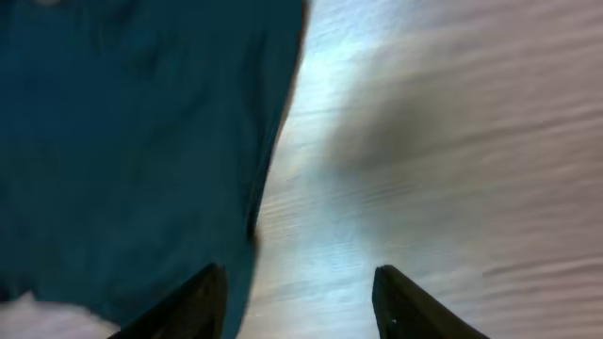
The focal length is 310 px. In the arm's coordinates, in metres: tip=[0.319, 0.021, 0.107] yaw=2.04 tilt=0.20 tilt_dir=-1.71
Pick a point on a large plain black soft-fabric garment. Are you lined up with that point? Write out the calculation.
Large plain black soft-fabric garment: at (145, 81)
Spot straight below the gripper: (328, 167)
Offset right in the image ≈ -0.131 m
Offset up in the image ≈ 0.054 m
Image right, in the arm's axes = (cos(yaw), sin(yaw)) = (cos(2.04), sin(2.04)) = (-0.452, 0.892)
Image up, in the arm's axes = (-sin(yaw), cos(yaw)) = (-0.892, -0.452)
Move = offset right · image right + offset up · image up = -0.131 · (-0.452, 0.892) + 0.054 · (-0.892, -0.452) = (0.011, -0.141) m
Target = tip + move = (0.319, 0.021) + (0.011, -0.141) = (0.330, -0.120) m
Length of the move = √(0.011² + (-0.141)²) = 0.141 m
Lined up (within 0.02 m)? 0.141 ≥ 0.02, so no
